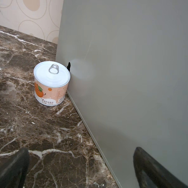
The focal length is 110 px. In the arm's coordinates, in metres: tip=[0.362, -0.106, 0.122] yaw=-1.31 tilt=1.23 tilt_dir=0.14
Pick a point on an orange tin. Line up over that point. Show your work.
Orange tin: at (51, 83)
Going straight down, the gripper lands at: (57, 175)
Gap right in the picture ≈ -0.040 m
Gap up in the picture ≈ 0.130 m
Picture right, in the arm's axes = (cos(yaw), sin(yaw)) = (cos(-1.31), sin(-1.31)) = (0.258, -0.966)
Picture up, in the arm's axes = (-sin(yaw), cos(yaw)) = (0.966, 0.258)
Move = gap right × picture right + gap up × picture up = -0.040 × (0.258, -0.966) + 0.130 × (0.966, 0.258) = (0.115, 0.072) m
Goal = tip + move = (0.362, -0.106) + (0.115, 0.072) = (0.477, -0.034) m
Length of the move = √(0.115² + 0.072²) = 0.136 m
Lined up to begin with (within 0.02 m)? 0.136 ≥ 0.02, so no
